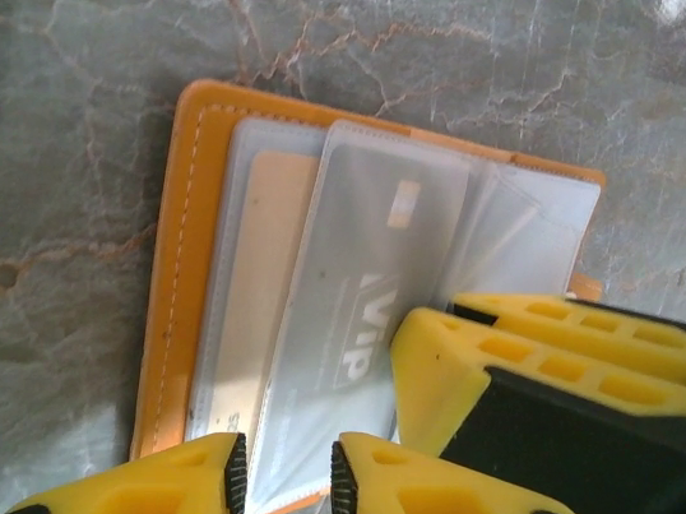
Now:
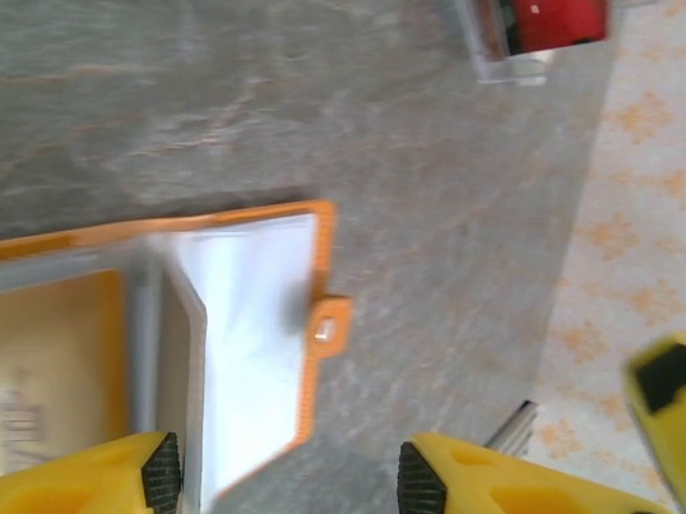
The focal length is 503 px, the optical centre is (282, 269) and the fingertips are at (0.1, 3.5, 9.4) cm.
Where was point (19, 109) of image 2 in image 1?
[411, 54]
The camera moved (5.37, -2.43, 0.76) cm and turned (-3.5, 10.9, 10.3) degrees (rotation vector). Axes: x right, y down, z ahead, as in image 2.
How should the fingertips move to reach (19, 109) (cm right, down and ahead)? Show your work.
Same point in image 1: (411, 54)
Lens distortion: small
With the camera's turn undone = (411, 54) rotated by (3.5, -10.9, -10.3) degrees = (272, 11)
Shift in x = 272 - 19 = 253 px
Pixels from centre = 272 - 282 = -10 px
Depth = (focal length · move right - pixels from centre · move ahead) / shift = (503 · 5.37 - (-10) · 0.76) / 253 = (2701.11 - (-7.6)) / 253 = 2708.71 / 253 = 10.7 cm
Right of the camera = (x - centre x) · depth / focal length = (19 - 282) · 10.7 / 503 = -5.6 cm
Down from the camera = (y - centre y) · depth / focal length = (109 - 269) · 10.7 / 503 = -3.4 cm
From the fingertips = (right, down, depth) - fingertips = (-5.6, -3.4, 10.7) - (0.1, 3.5, 9.4) = (-5.7, -6.9, 1.3) cm
If I closed now, would that point be between the fingertips? no
